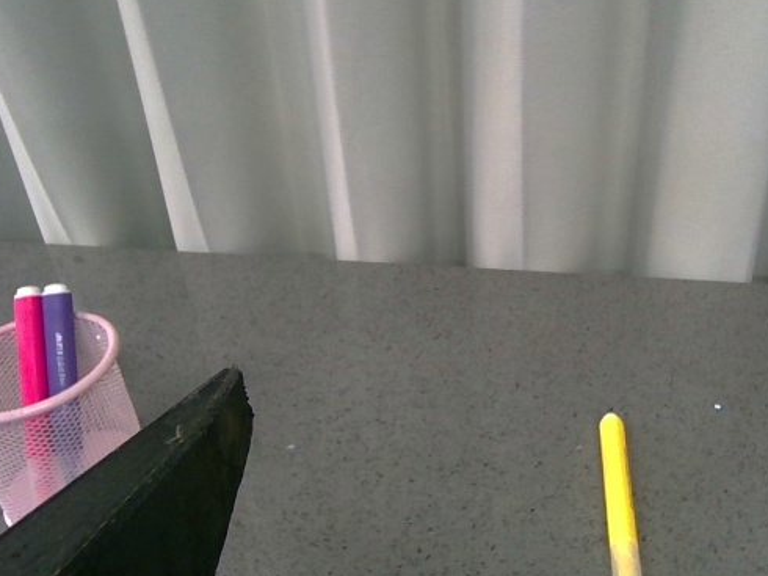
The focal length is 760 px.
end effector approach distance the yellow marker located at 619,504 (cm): 19.8
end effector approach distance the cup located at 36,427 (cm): 17.8
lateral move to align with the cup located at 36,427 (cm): left 21.5
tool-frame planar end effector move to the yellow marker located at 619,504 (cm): right 7.4, down 25.9
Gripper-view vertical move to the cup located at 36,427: down
